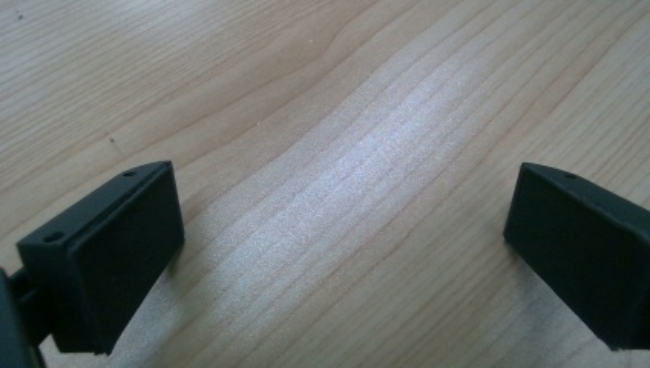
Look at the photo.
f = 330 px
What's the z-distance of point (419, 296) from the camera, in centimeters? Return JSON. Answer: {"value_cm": 9.2}
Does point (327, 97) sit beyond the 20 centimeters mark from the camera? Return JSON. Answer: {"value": false}
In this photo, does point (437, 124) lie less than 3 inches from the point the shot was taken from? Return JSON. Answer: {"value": false}
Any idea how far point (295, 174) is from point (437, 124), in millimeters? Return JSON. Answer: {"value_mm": 51}
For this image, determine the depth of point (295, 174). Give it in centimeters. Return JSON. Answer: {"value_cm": 10.5}
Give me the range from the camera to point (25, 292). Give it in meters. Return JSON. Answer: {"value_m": 0.056}
